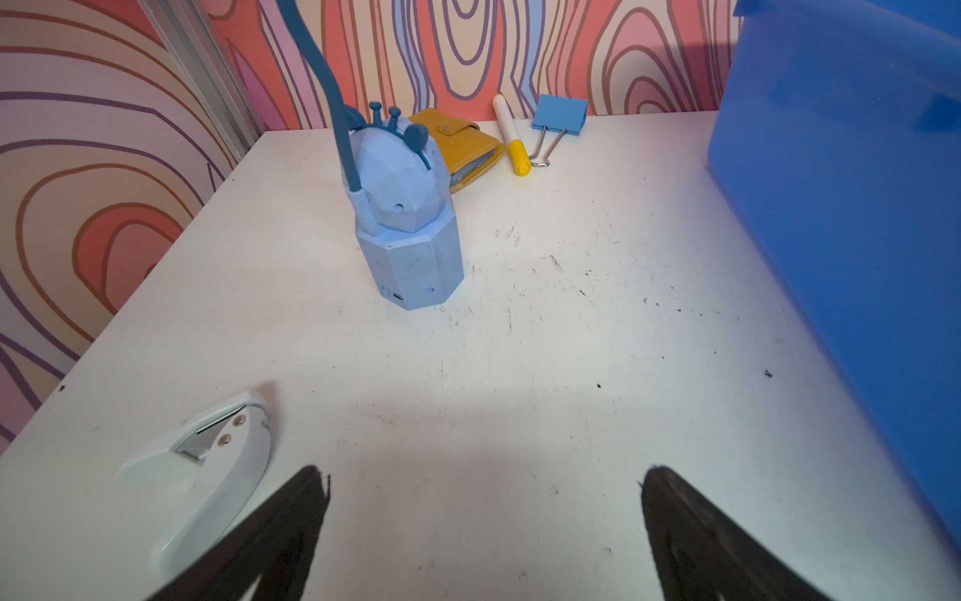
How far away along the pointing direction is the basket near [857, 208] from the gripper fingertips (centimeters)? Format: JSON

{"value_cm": 9.5}

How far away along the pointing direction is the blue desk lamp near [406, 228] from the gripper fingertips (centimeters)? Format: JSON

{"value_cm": 11.1}

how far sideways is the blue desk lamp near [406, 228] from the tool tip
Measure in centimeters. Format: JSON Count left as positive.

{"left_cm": 4.0}

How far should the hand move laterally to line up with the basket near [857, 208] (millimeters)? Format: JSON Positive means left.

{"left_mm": -176}

